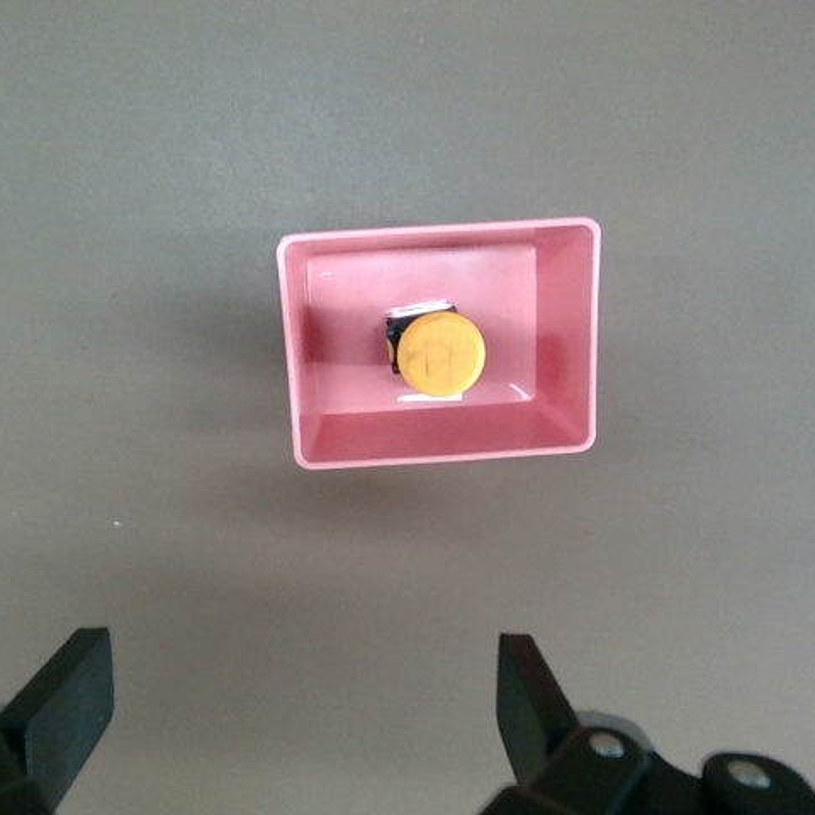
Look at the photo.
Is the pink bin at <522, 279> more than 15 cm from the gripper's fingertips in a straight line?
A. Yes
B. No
A
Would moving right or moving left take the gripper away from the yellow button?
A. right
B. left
B
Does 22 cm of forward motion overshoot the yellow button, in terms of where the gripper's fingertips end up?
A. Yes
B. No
A
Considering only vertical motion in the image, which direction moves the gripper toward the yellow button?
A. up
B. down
A
